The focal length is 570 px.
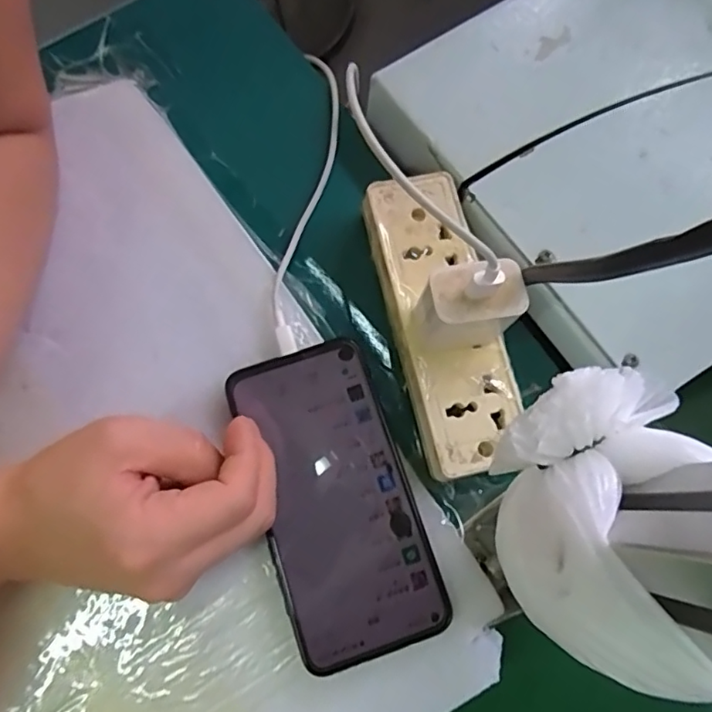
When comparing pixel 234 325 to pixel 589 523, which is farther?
pixel 234 325

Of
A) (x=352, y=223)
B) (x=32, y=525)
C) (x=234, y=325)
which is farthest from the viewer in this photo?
(x=352, y=223)

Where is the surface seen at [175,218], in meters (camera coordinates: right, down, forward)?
(-0.106, -0.081, 0.337)

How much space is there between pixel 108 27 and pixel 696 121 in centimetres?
38.1

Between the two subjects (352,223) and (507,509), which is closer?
(507,509)

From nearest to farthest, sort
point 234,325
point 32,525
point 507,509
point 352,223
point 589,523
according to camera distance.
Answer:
point 589,523, point 507,509, point 32,525, point 234,325, point 352,223

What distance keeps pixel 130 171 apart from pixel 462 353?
8.89 inches

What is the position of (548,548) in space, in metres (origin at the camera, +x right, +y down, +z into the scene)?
(0.059, 0.059, 0.174)

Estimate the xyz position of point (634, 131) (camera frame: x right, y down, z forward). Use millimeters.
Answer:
(168, -135, 344)

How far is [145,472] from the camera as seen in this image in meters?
0.241

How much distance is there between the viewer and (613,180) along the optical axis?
0.347 meters

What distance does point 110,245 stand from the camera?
13.12 inches

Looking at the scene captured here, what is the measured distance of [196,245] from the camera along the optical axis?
1.090ft

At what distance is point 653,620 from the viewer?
5.87 inches

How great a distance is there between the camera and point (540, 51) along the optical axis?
1.167 ft

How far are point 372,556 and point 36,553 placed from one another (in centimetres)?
14.8

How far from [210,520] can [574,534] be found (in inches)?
5.36

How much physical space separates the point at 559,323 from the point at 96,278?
0.874 feet

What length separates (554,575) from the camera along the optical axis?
0.563 ft

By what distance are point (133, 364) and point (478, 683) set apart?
9.48 inches

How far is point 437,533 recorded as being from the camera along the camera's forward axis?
0.983 ft

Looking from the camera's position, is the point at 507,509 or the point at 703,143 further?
the point at 703,143

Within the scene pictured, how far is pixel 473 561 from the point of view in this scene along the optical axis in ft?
0.957
